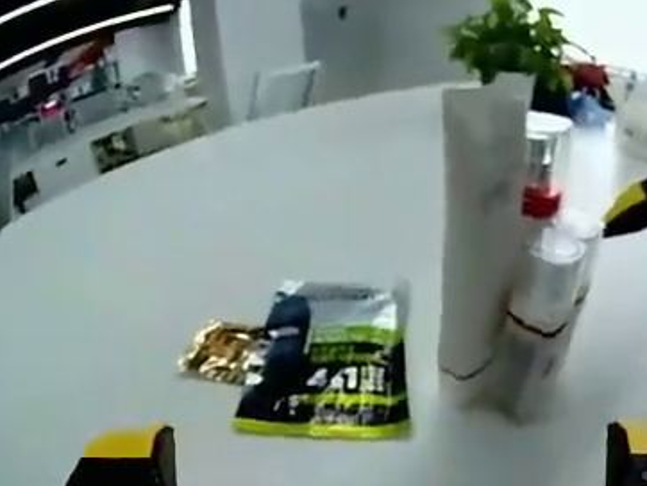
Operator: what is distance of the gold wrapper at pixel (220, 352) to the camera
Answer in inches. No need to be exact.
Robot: 11 in.
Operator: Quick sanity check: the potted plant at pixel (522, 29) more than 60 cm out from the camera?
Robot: Yes.
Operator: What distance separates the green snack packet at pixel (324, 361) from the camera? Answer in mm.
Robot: 266 mm.
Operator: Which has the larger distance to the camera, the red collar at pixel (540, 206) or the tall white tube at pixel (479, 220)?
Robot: The red collar.
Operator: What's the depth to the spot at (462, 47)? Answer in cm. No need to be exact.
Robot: 91 cm.
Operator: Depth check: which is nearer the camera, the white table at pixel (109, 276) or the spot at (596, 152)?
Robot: The white table at pixel (109, 276).
